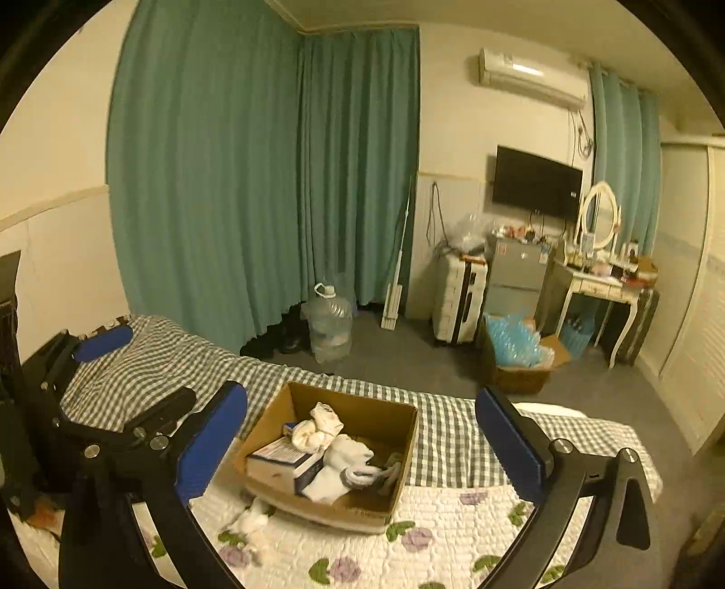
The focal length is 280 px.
Between the suitcase at (458, 299) and the brown cardboard box at (272, 426), the one lying at greater depth is the suitcase.
The scene depth at the grey checked sheet at (150, 363) is 1.7 ft.
Checking the dressing table at (598, 286) against the floral quilt at (453, 535), the one with less depth is the floral quilt.
Looking through the camera, the white-and-blue packet at (281, 462) is about 1.0 ft away.
Between pixel (469, 333) and pixel (311, 232), the one closer to the camera is pixel (469, 333).
